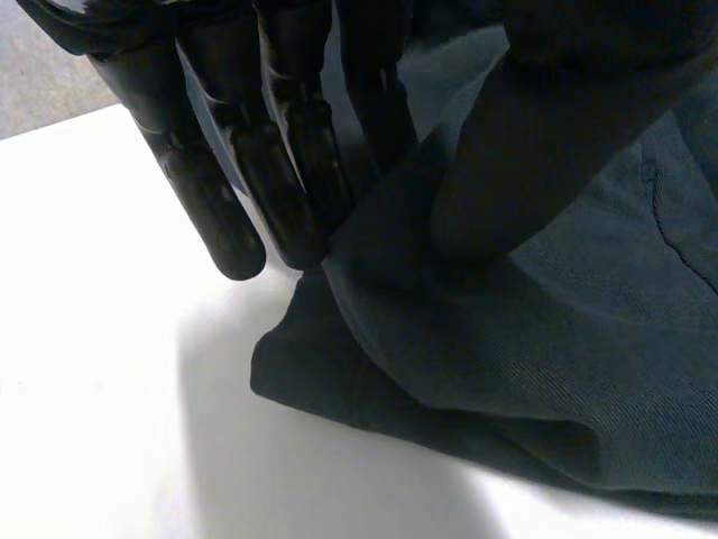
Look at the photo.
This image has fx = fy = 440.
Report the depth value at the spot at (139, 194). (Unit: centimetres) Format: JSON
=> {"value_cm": 31.6}
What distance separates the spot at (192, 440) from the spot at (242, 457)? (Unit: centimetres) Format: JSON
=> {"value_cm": 2.7}
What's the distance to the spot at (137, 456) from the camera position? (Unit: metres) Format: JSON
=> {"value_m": 0.206}
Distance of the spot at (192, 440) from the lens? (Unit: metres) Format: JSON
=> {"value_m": 0.209}
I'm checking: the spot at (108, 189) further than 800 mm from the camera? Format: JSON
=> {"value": false}
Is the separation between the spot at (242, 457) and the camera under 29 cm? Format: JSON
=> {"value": true}
